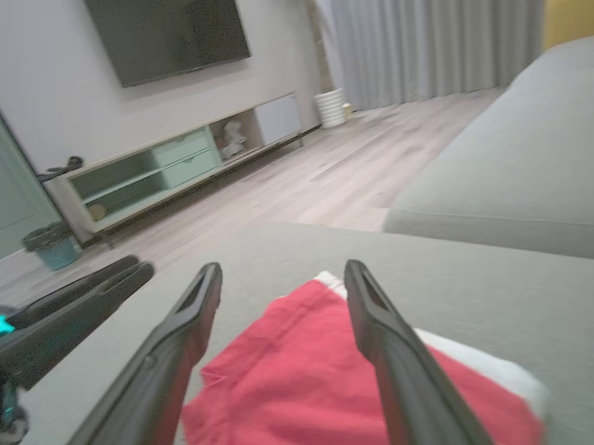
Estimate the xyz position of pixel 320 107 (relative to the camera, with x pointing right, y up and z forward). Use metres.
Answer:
(0.251, 1.268, 3.507)

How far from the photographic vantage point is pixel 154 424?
0.06 meters

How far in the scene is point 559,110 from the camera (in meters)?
0.70

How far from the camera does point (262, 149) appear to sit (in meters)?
2.67

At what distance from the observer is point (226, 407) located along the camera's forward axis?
13.4 cm

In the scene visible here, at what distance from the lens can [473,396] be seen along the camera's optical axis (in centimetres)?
15.1

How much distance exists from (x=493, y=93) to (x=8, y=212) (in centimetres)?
404.4

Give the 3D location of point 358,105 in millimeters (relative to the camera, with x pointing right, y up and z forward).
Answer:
(789, 1502, 4117)

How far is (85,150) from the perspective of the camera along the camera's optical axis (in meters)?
2.04

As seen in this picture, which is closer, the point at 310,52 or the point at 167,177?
the point at 167,177

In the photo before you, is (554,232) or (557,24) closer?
(554,232)

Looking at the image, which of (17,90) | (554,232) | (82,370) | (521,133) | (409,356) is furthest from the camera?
(17,90)

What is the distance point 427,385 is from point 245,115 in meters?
2.80

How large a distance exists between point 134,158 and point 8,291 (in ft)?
3.75

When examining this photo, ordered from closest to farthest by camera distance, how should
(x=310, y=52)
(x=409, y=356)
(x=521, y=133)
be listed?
(x=409, y=356)
(x=521, y=133)
(x=310, y=52)

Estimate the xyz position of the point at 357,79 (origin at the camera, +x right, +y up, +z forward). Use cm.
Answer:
(74.3, 177.6, 397.3)

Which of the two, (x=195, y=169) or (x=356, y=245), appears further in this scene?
(x=195, y=169)

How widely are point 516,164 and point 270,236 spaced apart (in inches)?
16.73

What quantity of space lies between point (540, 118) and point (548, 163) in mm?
272

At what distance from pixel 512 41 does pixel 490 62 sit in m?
0.22

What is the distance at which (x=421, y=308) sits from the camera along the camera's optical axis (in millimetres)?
267

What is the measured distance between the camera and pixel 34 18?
178.3cm

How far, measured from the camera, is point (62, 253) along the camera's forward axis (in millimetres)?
1827
